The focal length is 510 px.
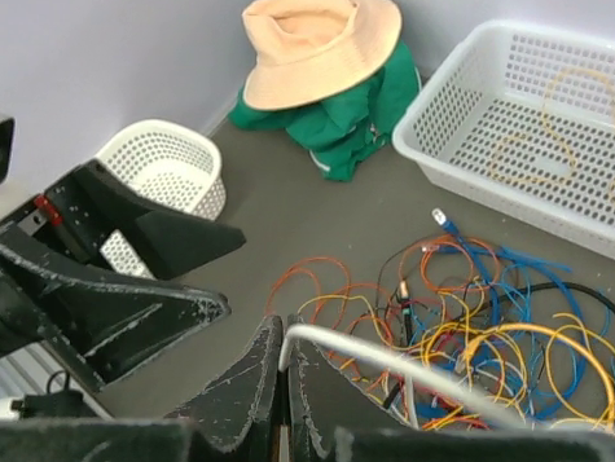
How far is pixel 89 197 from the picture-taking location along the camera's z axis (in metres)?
0.34

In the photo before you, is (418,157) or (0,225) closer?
(0,225)

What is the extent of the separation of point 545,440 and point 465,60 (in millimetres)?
754

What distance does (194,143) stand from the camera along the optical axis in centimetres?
79.4

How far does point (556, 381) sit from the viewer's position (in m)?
0.55

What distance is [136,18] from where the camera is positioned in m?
0.79

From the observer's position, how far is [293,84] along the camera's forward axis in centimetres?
71.3

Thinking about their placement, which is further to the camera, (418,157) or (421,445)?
(418,157)

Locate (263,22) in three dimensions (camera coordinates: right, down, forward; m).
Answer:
(-0.064, -0.302, 0.749)

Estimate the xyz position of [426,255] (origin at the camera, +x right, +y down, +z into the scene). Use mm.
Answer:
(157, 33, 673)

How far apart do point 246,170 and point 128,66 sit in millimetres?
249

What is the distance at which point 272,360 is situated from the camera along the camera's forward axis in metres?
0.10

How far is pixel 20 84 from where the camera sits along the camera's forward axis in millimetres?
698

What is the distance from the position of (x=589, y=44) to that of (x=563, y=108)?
0.09m

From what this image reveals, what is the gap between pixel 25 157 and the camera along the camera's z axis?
74.4 centimetres

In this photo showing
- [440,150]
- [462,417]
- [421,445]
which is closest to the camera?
[421,445]

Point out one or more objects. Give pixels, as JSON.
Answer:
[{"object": "white cable", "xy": [402, 363]}]

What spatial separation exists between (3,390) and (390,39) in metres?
0.77
